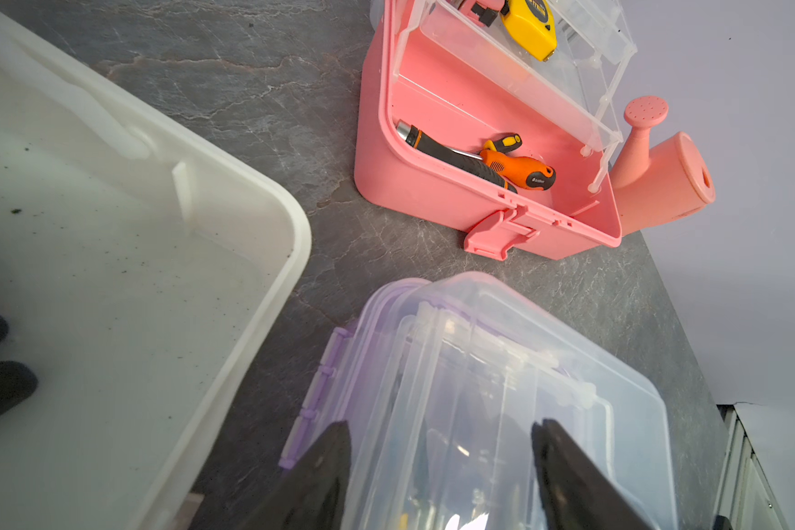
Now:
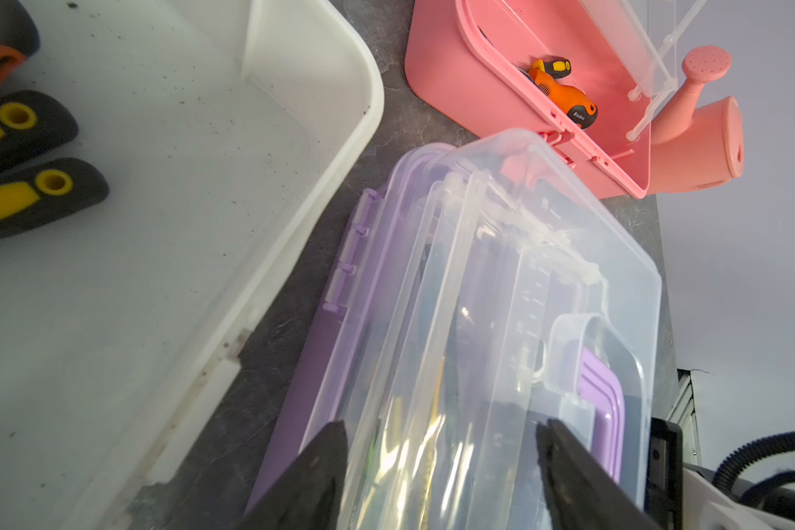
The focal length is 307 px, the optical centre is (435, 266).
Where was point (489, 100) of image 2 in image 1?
[437, 195]
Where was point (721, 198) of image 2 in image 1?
[705, 221]
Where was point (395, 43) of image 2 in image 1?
[344, 161]
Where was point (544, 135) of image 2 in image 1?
[500, 213]
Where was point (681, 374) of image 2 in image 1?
[723, 410]
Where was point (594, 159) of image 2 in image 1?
[556, 223]
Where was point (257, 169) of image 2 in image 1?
[205, 316]
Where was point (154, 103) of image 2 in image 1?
[95, 280]
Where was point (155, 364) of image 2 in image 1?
out of view
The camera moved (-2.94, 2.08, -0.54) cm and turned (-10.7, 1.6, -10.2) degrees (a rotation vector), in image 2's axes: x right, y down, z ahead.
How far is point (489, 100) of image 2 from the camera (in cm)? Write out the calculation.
Same point in image 1: (437, 195)
Lens distortion: small, but non-square pixels can throw off triangulation
Estimated depth ≈ 21.1 cm
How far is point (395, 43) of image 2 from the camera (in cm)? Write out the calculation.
Same point in image 1: (344, 161)
Lens distortion: small, but non-square pixels can throw off triangulation
Estimated depth ≈ 21.8 cm
